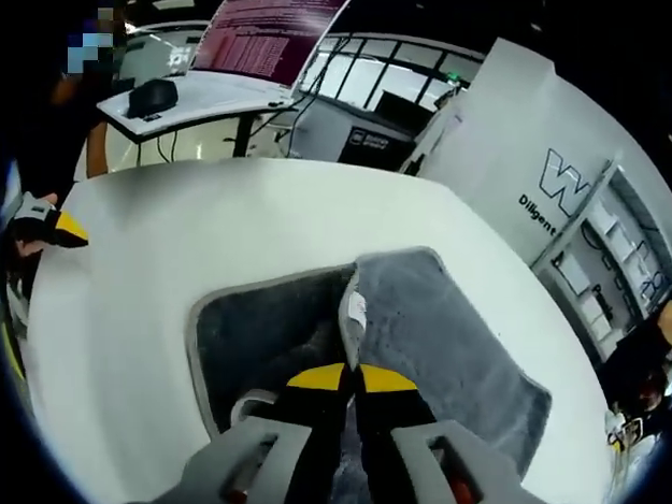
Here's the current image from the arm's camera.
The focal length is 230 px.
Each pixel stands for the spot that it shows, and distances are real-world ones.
- Q: distance between pixel [265, 163] and pixel [422, 108]? Round it.
- approx. 325 cm
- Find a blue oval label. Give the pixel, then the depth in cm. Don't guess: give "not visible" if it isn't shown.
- not visible
- Which is closer: pixel [425, 105], pixel [215, 92]?
- pixel [215, 92]
- Is pixel [425, 106] more in the foreground than the towel located at [441, 328]? True or false? Don't guess: give "not visible" if it isn't shown.
- false
- Depth estimate for the desk located at [204, 96], please. Round it. Don't guess: give "not visible" if it isn't shown.
- approx. 20 cm
- Locate a white label and estimate the distance from the camera (cm). Don't guess: give "not visible" if it isn't shown.
- [355, 312], 15 cm
